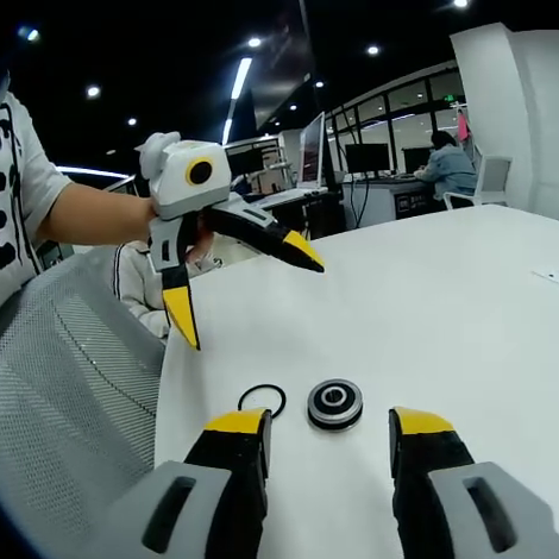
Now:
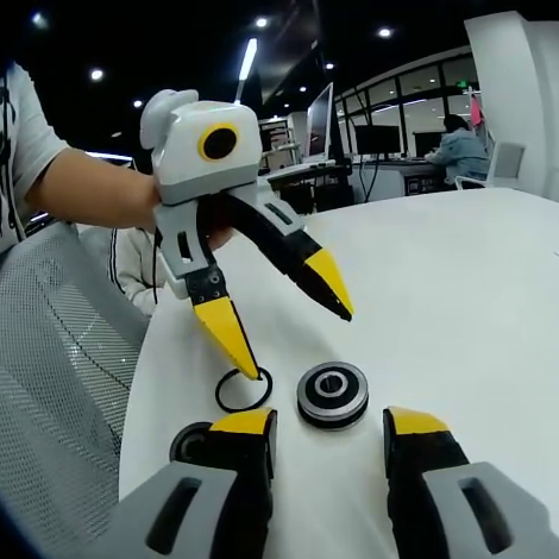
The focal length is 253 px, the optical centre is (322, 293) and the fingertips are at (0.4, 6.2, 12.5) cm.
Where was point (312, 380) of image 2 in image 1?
[319, 392]
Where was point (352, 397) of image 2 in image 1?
[350, 405]
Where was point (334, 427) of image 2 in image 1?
[336, 429]
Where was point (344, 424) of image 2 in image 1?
[344, 426]
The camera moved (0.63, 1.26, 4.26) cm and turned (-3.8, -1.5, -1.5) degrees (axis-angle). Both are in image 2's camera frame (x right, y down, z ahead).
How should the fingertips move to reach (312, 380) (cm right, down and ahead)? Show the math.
In image 1: (319, 392)
Lens distortion: small
Corrected for the turn = (319, 392) rotated by (3.8, 1.5, 1.5) degrees = (323, 373)
Shift in x = 323 - 312 = 11 px
Pixels from centre = 323 - 322 = 1 px
Depth = (focal length * move right - pixels from centre * move ahead) / shift = (253 * 0.63 - 1 * 4.26) / 11 = (159.39 - 4.26) / 11 = 155.13 / 11 = 14.1 cm
Right of the camera: about -0.6 cm
Down from the camera: about 5.1 cm
From the fingertips = (right, down, depth) - fingertips = (-0.6, 5.1, 14.1) - (0.4, 6.2, 12.5) = (-1.0, -1.1, 1.6) cm
Between the fingers? no
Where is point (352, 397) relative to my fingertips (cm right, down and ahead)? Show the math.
In image 1: (350, 405)
Lens distortion: too large to triangulate
Depth: about 13.4 cm
Right of the camera: about 1.7 cm
Down from the camera: about 5.9 cm
From the fingertips = (right, down, depth) - fingertips = (1.7, 5.9, 13.4) - (0.4, 6.2, 12.5) = (1.3, -0.3, 0.9) cm
Between the fingers? maybe
